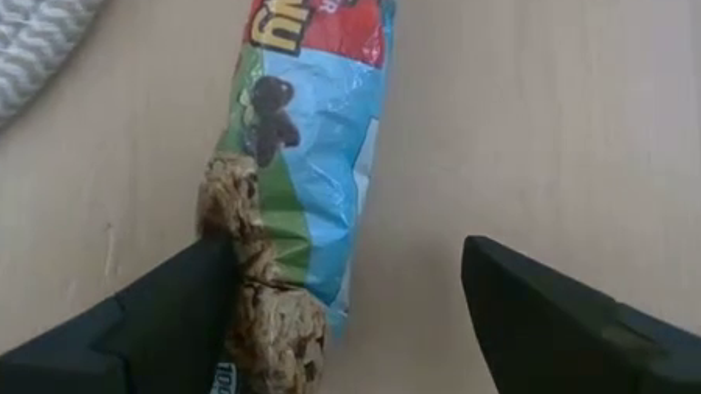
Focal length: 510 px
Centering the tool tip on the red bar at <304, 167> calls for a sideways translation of 0.010 m to the left.
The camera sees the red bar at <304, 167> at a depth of 0.095 m.
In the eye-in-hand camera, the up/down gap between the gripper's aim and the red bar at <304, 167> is 0.025 m up.
